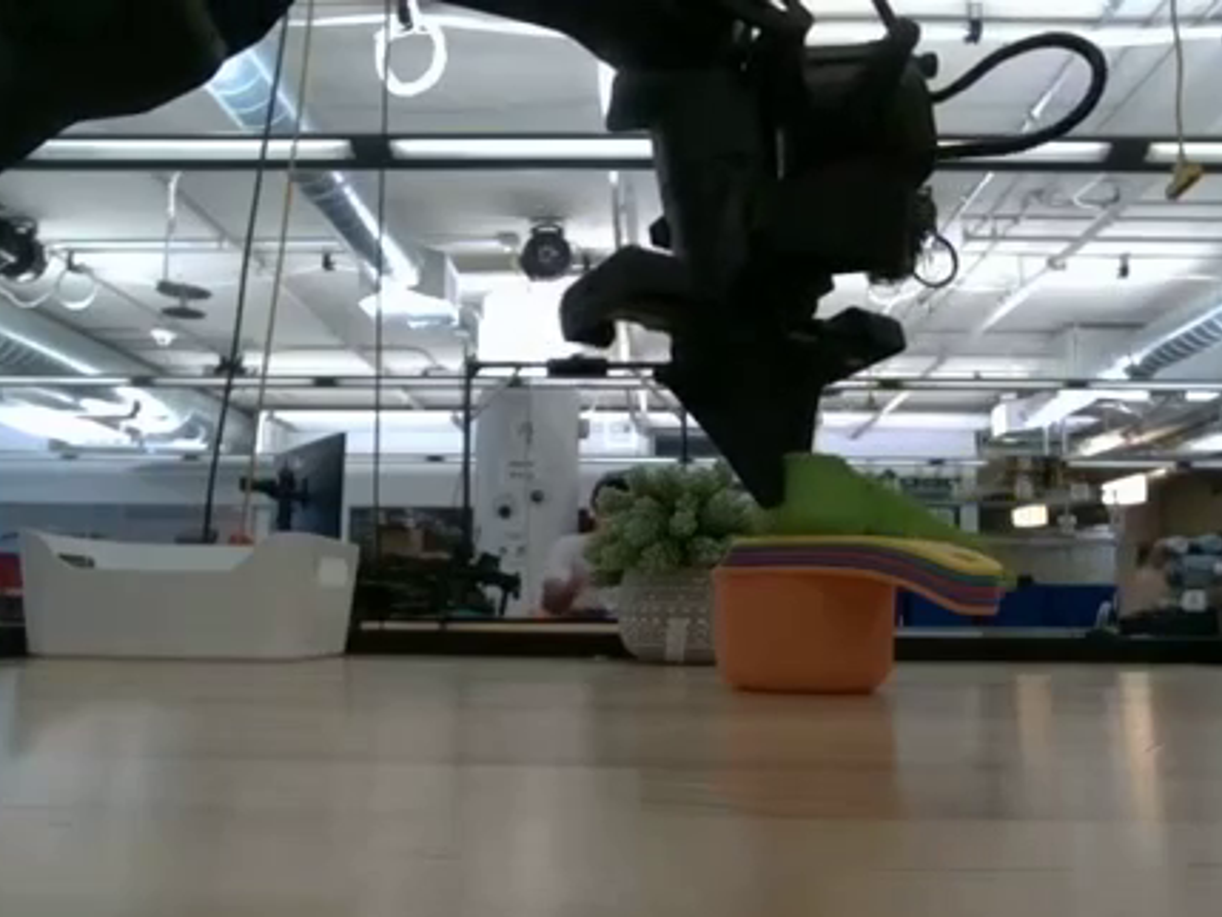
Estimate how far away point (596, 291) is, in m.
0.364
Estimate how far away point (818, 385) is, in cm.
42.5
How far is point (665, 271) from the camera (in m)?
0.353
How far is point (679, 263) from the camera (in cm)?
35.9
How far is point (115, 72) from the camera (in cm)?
41.4
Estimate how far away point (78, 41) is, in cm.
38.8
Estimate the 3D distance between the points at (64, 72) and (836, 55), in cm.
34.8
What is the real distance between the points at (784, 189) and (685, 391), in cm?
9.5
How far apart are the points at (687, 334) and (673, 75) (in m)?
0.130
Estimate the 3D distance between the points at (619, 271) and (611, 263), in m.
0.007
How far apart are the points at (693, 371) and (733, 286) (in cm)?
4.0
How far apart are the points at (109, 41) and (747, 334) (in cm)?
30.0
